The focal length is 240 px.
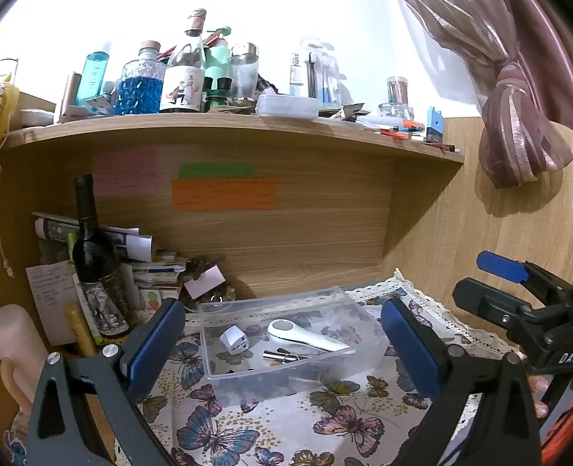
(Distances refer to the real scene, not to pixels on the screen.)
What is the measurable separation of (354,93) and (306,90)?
17.1 centimetres

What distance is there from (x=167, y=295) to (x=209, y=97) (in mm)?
309

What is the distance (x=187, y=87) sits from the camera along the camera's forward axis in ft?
0.71

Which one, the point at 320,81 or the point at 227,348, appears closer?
the point at 227,348

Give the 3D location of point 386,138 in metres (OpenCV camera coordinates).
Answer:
(0.136, -0.128, 0.285)

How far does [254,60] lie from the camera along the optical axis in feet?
0.98

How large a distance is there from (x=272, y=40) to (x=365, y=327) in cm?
59.5

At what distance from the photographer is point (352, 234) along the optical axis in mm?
574

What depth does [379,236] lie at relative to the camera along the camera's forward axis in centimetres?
60.7

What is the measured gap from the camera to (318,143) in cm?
35.1

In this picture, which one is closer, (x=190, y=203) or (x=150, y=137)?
(x=150, y=137)

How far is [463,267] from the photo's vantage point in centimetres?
37.6

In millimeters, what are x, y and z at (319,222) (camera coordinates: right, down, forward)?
(74, -23, 534)

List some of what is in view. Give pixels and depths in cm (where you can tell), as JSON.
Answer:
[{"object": "butterfly cloth", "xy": [245, 439]}, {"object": "white cube adapter", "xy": [234, 339], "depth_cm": 33.4}, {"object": "clear plastic box", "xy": [284, 346]}]

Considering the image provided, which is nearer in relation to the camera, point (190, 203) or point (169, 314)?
point (169, 314)

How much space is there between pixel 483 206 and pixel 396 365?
325 millimetres

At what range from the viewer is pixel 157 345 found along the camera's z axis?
7.3 centimetres

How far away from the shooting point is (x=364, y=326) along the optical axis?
35.6 cm
